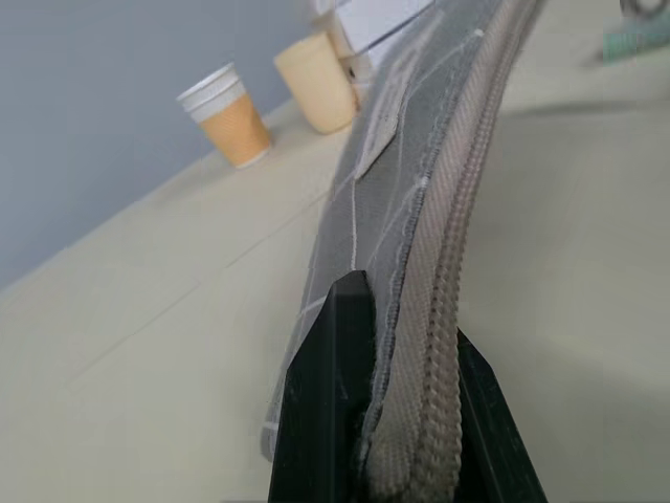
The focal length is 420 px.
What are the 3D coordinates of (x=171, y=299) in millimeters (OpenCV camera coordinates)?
(-114, 31, 288)

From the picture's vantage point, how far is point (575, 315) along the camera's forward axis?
0.131 meters

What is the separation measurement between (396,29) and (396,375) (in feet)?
1.329

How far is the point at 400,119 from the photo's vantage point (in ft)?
0.384

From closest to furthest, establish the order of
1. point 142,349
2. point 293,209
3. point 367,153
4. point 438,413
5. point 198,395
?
1. point 438,413
2. point 367,153
3. point 198,395
4. point 142,349
5. point 293,209

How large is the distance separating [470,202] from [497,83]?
1.05 inches

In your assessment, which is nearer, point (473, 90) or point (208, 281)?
point (473, 90)

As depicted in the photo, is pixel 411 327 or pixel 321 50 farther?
pixel 321 50

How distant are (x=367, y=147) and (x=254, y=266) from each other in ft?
0.494

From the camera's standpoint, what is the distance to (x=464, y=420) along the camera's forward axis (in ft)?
0.197

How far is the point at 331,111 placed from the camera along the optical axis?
40.3cm

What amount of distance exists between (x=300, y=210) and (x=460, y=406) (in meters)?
0.253

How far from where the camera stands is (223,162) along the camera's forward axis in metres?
0.526

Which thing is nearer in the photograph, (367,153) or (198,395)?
(367,153)

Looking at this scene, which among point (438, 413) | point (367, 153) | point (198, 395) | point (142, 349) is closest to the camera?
point (438, 413)

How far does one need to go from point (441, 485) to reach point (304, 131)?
0.449 meters

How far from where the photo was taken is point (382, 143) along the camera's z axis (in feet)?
0.411

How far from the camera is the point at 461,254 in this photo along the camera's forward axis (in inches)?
2.64

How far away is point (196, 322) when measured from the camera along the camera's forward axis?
0.246 metres

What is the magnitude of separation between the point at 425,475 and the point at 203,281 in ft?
0.825

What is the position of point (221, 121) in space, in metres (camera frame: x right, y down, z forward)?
(-0.119, -0.141, 0.433)

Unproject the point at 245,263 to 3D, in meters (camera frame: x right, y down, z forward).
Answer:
(-0.060, 0.006, 0.277)

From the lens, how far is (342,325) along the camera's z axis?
0.224 feet
